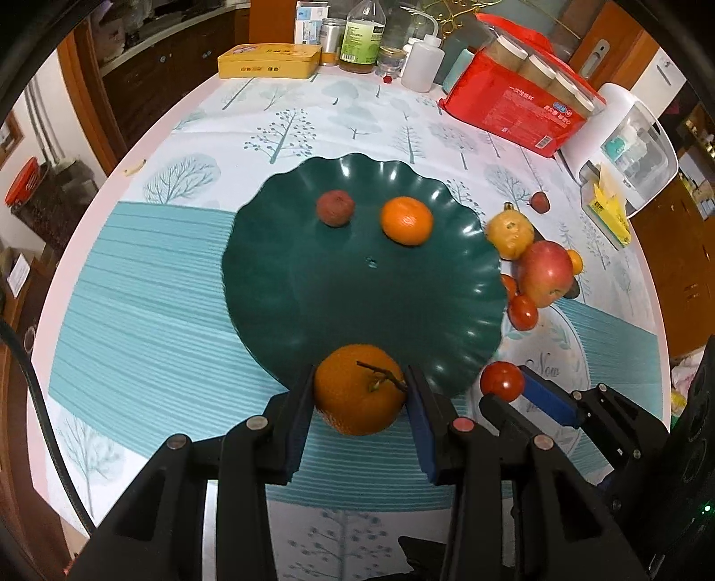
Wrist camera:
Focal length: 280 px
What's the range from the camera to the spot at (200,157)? 25.3 centimeters
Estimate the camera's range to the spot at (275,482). 6.4 centimeters
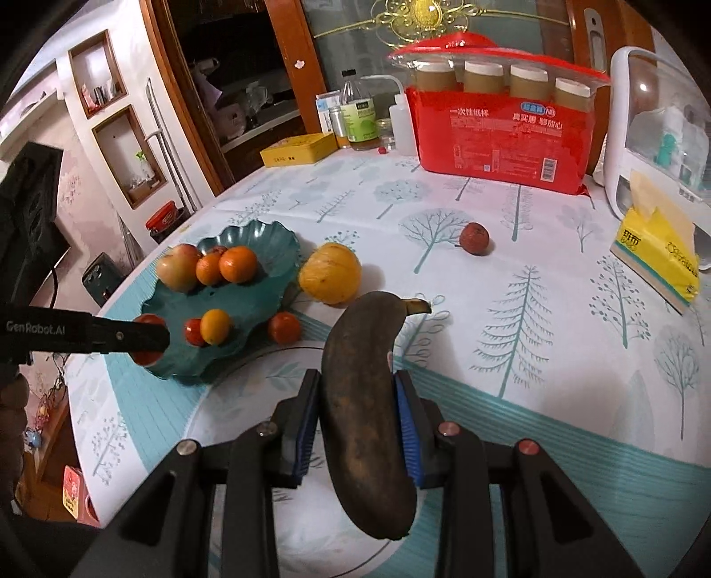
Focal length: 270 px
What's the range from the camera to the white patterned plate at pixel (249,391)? 21.0 centimeters
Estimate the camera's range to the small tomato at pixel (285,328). 22.2 centimeters
